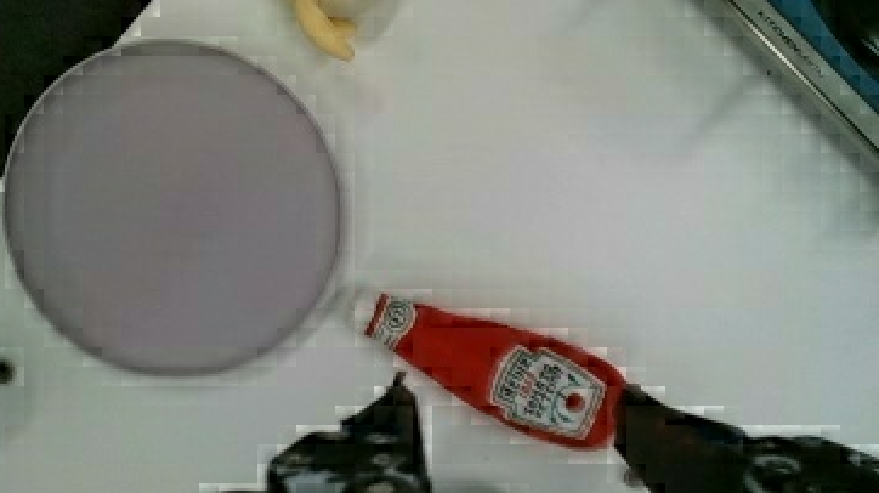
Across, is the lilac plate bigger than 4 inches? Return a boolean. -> True
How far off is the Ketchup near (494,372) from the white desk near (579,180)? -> 6.4 inches.
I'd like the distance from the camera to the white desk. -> 22.4 inches.
